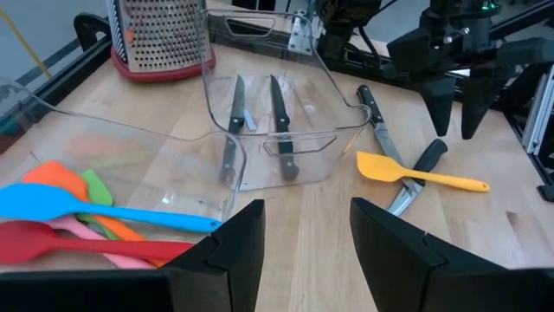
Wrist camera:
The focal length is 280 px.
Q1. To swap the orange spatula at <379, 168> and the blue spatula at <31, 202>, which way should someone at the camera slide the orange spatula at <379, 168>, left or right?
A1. left

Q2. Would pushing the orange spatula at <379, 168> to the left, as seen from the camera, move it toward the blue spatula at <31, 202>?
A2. yes

